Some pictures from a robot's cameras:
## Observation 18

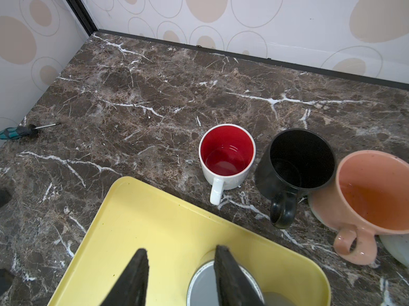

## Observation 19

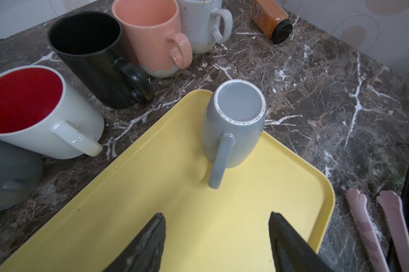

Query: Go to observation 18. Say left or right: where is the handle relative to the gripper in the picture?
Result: right
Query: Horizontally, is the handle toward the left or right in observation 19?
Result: left
